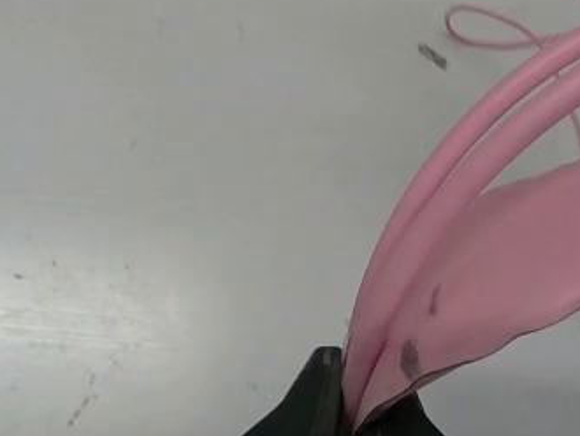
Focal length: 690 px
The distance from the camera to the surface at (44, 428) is 51.5 cm.
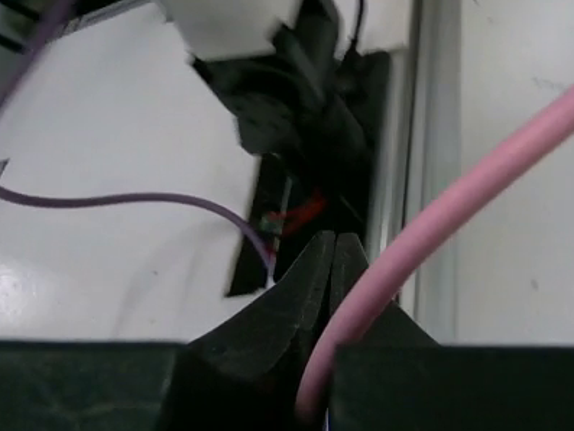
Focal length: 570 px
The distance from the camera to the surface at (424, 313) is 33.2 cm.
